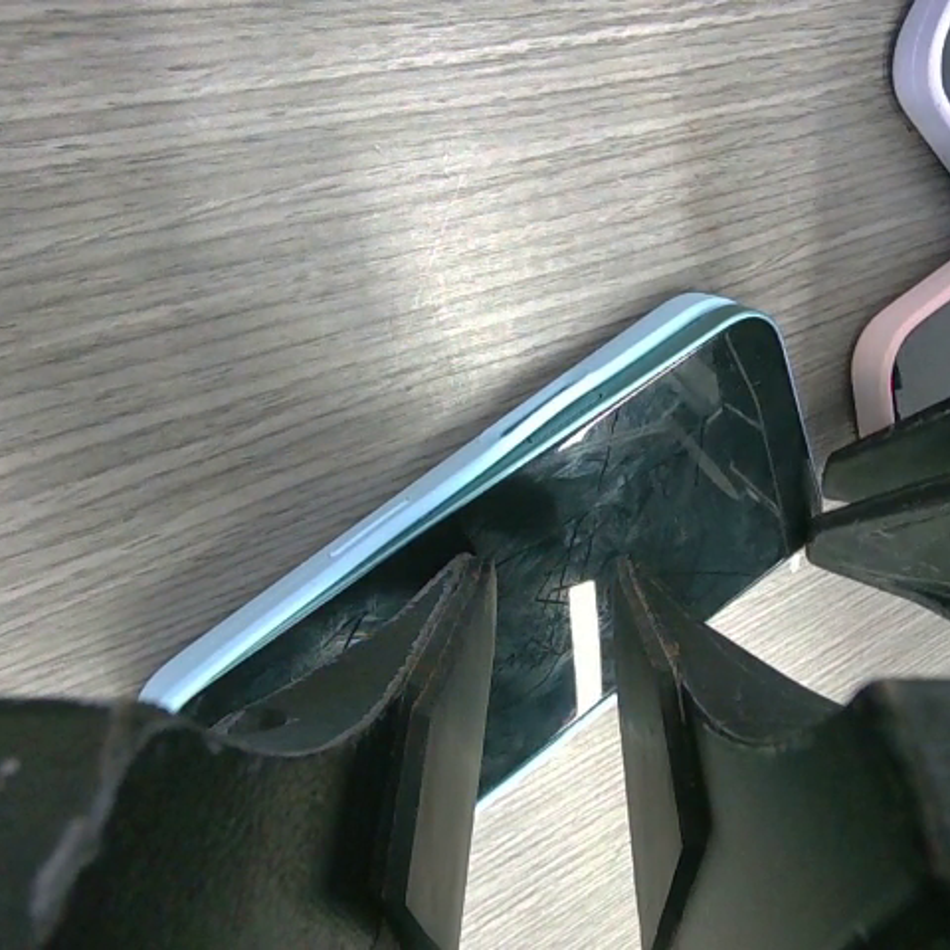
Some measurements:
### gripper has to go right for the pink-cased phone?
yes

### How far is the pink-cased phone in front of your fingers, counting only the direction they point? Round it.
7 cm

